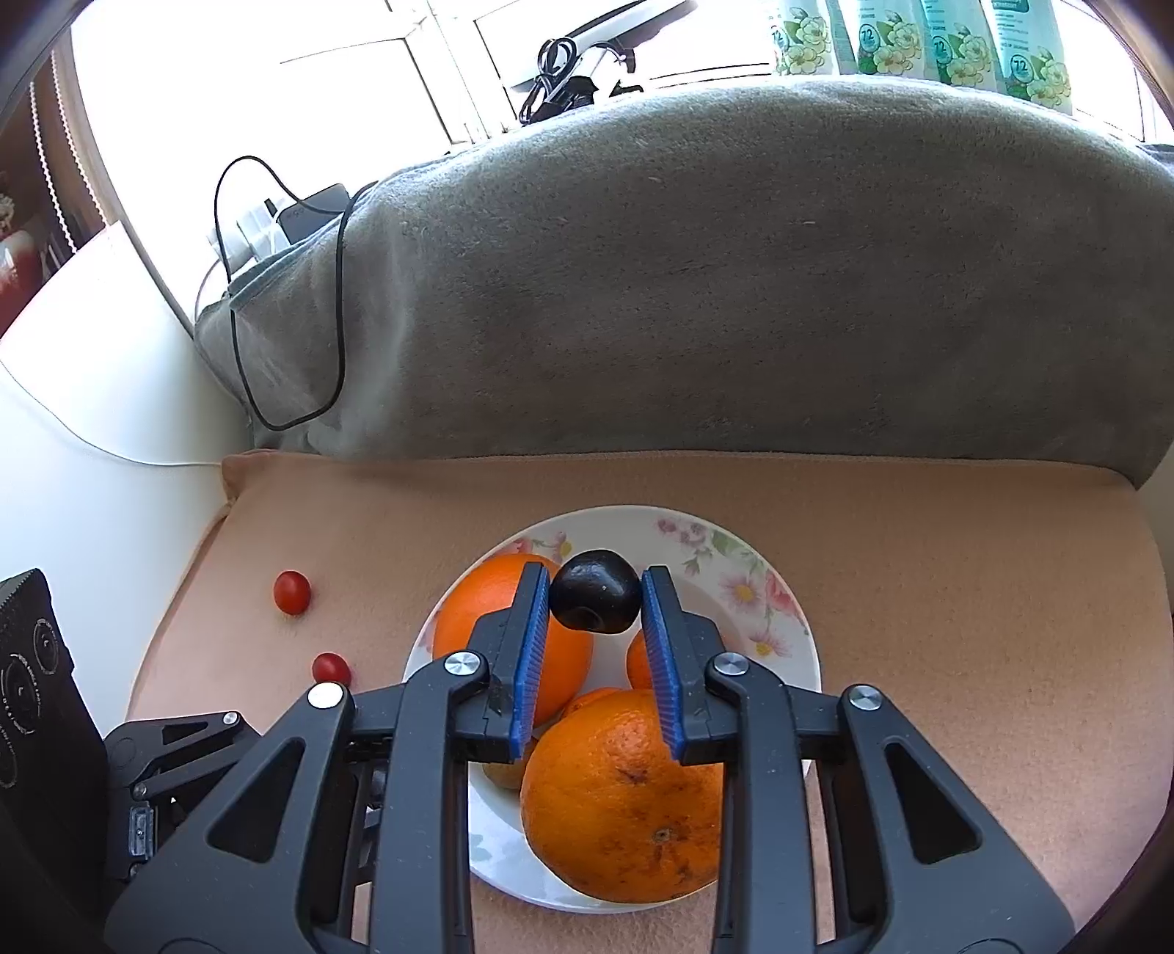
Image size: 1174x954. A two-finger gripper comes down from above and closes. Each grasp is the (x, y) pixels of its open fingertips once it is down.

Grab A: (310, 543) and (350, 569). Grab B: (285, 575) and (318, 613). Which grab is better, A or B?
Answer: B

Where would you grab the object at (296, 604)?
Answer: [[285, 622], [310, 569]]

